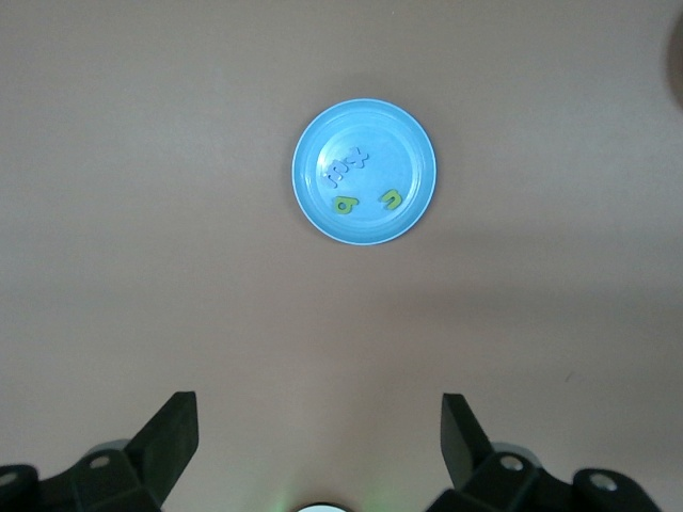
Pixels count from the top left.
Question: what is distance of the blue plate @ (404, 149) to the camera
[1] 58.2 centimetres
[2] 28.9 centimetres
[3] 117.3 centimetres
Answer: 1

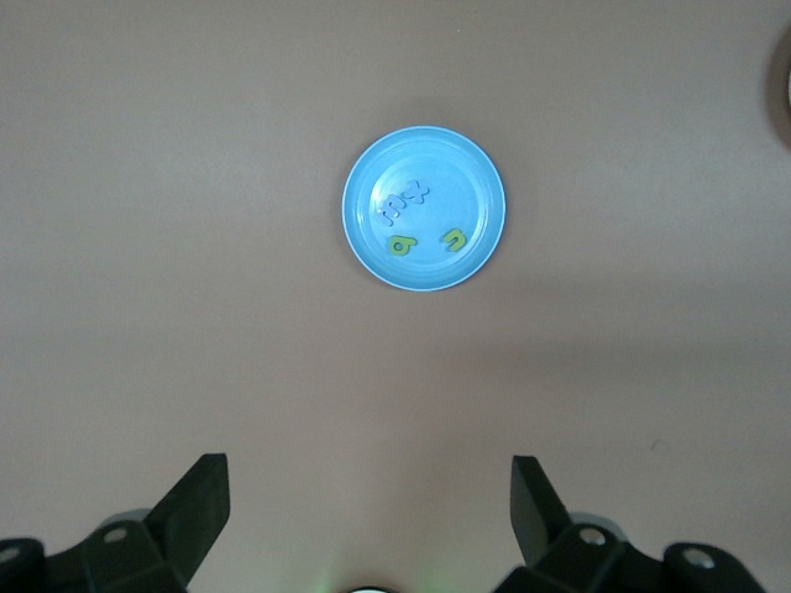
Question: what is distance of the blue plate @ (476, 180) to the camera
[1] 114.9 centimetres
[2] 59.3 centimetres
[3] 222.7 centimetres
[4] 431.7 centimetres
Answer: 2

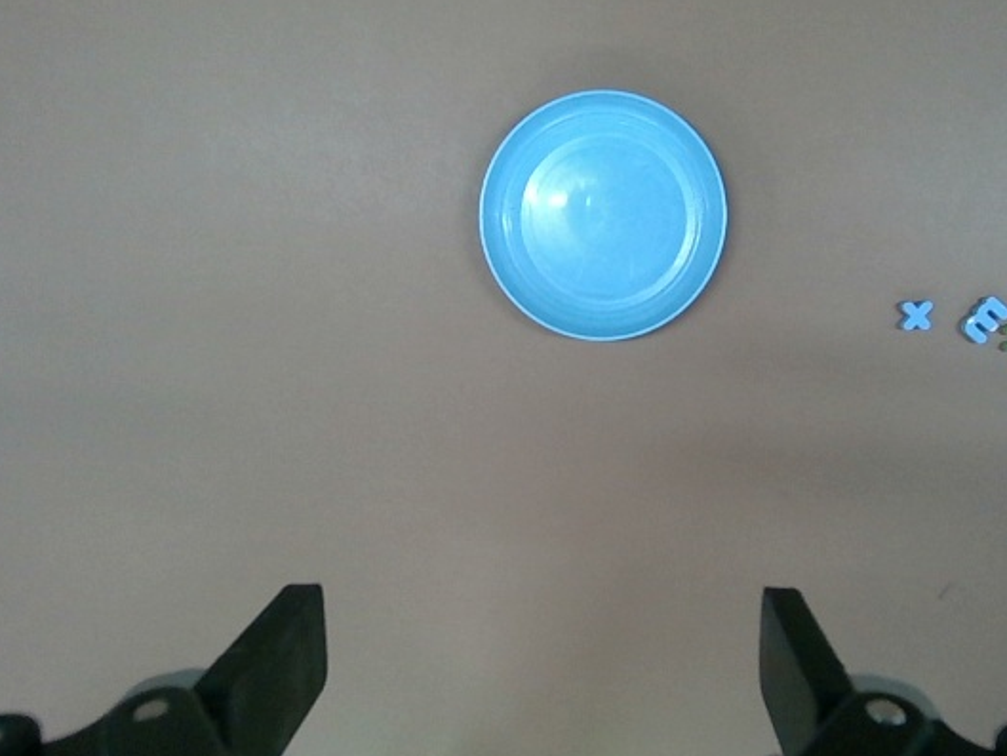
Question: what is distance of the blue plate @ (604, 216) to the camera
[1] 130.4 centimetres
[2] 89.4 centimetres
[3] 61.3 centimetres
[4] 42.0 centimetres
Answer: 3

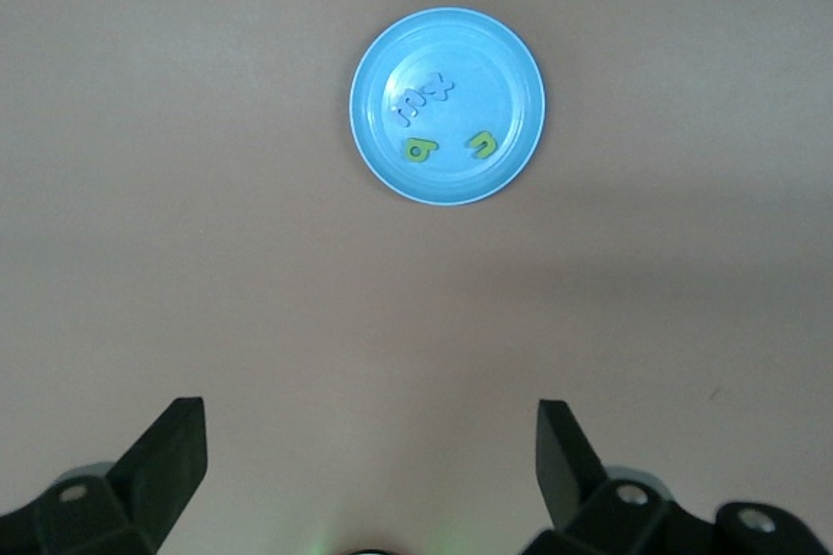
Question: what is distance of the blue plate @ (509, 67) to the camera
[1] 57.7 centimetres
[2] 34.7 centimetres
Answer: 1

